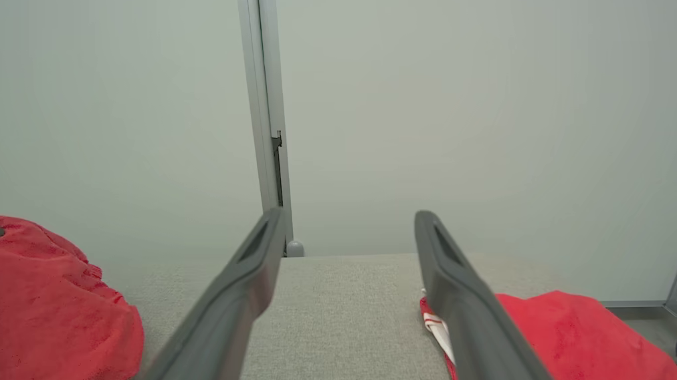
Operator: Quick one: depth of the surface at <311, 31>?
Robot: Roughly 24.5 inches.
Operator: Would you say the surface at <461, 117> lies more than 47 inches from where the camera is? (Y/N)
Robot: N.
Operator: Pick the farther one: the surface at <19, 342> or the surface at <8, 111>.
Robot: The surface at <8, 111>.
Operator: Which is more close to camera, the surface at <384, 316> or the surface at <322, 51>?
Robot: The surface at <384, 316>.
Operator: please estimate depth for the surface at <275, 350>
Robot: Roughly 11.7 inches.
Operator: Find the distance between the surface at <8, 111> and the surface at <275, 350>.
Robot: Roughly 31.7 inches.
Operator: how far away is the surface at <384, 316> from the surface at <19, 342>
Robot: Roughly 11.5 inches.
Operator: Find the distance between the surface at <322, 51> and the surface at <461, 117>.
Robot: Roughly 11.9 inches.
